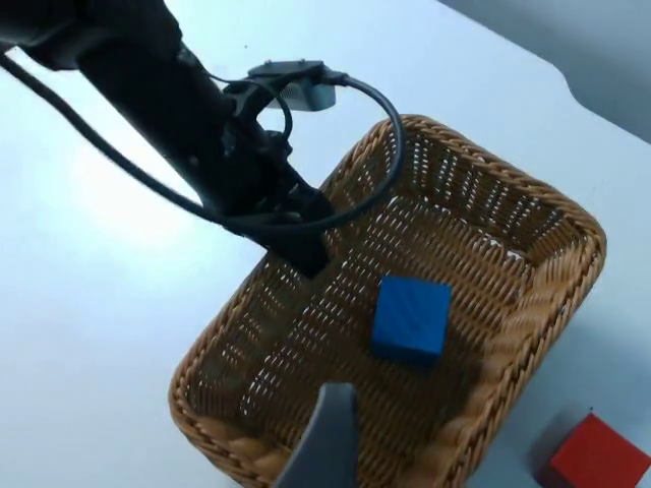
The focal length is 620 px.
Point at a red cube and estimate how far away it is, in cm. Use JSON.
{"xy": [595, 458], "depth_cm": 41.1}
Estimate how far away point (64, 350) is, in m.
0.52
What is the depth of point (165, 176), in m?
0.61
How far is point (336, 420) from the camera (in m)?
0.10
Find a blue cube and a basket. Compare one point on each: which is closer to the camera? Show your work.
Blue cube: at (412, 309), depth ≈ 45.5 cm
Basket: at (466, 223), depth ≈ 54.7 cm
Depths: 45.5 < 54.7
Closer to the camera: blue cube
